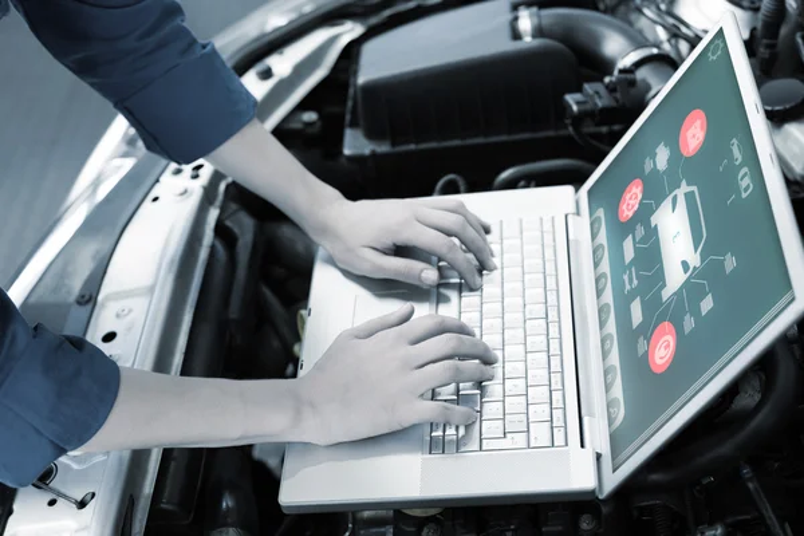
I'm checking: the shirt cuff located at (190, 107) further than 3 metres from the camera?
No
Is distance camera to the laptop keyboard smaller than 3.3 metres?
Yes
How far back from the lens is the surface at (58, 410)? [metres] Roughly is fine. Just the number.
1.2
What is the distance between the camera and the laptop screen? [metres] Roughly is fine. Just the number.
1.3
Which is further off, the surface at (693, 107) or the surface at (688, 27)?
surface at (688, 27)
